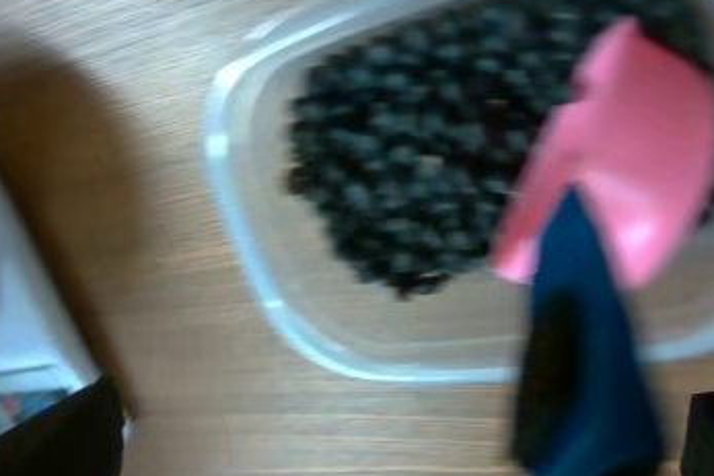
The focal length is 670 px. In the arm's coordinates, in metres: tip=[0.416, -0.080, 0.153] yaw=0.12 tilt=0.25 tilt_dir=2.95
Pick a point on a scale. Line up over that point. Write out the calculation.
Scale: at (15, 363)
Going straight down, the gripper lands at: (510, 150)
Gap right in the picture ≈ -0.254 m
Gap up in the picture ≈ -0.148 m
Picture right, in the arm's axes = (cos(yaw), sin(yaw)) = (cos(0.12), sin(0.12)) = (0.993, 0.120)
Picture up, in the arm's axes = (-sin(yaw), cos(yaw)) = (-0.120, 0.993)
Move = gap right * picture right + gap up * picture up = -0.254 * (0.993, 0.120) + (-0.148) * (-0.120, 0.993) = (-0.234, -0.177) m
Goal = tip + move = (0.416, -0.080) + (-0.234, -0.177) = (0.182, -0.257) m
Length of the move = sqrt((-0.234)^2 + (-0.177)^2) = 0.293 m
Lined up before moving (within 0.02 m)? 0.293 >= 0.02, so no
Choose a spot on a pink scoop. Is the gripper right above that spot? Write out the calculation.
Pink scoop: at (628, 145)
Going straight down, the gripper lands at: (510, 150)
Gap right in the picture ≈ 0.034 m
Gap up in the picture ≈ 0.012 m
Picture right, in the arm's axes = (cos(yaw), sin(yaw)) = (cos(0.12), sin(0.12)) = (0.993, 0.120)
Picture up, in the arm's axes = (-sin(yaw), cos(yaw)) = (-0.120, 0.993)
Move = gap right * picture right + gap up * picture up = 0.034 * (0.993, 0.120) + 0.012 * (-0.120, 0.993) = (0.032, 0.016) m
Goal = tip + move = (0.416, -0.080) + (0.032, 0.016) = (0.448, -0.064) m
Length of the move = sqrt(0.032^2 + 0.016^2) = 0.036 m
Lined up (within 0.02 m)? 0.036 >= 0.02, so no
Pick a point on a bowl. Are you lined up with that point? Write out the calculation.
Bowl: at (441, 338)
Going straight down, the gripper lands at: (510, 150)
Gap right in the picture ≈ -0.028 m
Gap up in the picture ≈ -0.100 m
Picture right, in the arm's axes = (cos(yaw), sin(yaw)) = (cos(0.12), sin(0.12)) = (0.993, 0.120)
Picture up, in the arm's axes = (-sin(yaw), cos(yaw)) = (-0.120, 0.993)
Move = gap right * picture right + gap up * picture up = -0.028 * (0.993, 0.120) + (-0.100) * (-0.120, 0.993) = (-0.016, -0.103) m
Goal = tip + move = (0.416, -0.080) + (-0.016, -0.103) = (0.400, -0.183) m
Length of the move = sqrt((-0.016)^2 + (-0.103)^2) = 0.104 m
Lined up (within 0.02 m)? 0.104 >= 0.02, so no
